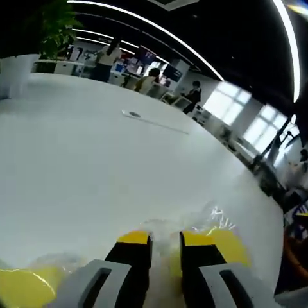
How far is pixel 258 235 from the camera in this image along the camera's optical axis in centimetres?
19.9

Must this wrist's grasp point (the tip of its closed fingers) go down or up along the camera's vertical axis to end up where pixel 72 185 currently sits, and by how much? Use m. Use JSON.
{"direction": "up", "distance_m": 0.029}

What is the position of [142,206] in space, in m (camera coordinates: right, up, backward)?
(-0.015, -0.064, -0.158)

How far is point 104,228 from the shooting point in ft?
0.368

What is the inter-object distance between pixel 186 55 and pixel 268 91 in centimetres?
340.3

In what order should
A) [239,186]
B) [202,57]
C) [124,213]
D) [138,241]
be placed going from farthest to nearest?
[202,57]
[239,186]
[124,213]
[138,241]

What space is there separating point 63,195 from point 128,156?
13.3 cm

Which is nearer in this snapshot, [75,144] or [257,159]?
[75,144]

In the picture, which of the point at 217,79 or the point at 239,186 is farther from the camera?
the point at 217,79

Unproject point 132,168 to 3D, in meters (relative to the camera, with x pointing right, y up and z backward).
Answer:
(-0.034, -0.022, -0.211)

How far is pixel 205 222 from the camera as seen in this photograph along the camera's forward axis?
6.98 inches

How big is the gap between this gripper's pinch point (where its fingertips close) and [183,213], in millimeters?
70

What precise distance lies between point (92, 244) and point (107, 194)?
0.216 ft

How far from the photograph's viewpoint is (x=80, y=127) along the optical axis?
0.769ft

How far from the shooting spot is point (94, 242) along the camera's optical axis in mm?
95

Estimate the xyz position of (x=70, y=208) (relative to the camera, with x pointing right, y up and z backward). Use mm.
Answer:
(-86, -52, -111)

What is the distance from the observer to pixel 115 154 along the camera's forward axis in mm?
219

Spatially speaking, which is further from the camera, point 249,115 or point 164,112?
point 249,115

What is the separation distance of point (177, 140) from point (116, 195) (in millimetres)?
305

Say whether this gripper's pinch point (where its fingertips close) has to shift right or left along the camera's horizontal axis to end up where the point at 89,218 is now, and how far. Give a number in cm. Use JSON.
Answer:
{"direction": "left", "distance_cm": 7.5}

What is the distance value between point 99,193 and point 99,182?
17 millimetres

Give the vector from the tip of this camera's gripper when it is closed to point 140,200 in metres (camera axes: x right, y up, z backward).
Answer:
(-0.026, 0.004, -0.046)

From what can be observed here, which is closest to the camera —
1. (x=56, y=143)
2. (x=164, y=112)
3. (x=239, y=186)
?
(x=56, y=143)

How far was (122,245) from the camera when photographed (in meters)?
0.073

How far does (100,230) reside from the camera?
0.108 metres

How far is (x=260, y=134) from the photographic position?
327.9 cm

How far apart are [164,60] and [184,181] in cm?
671.5
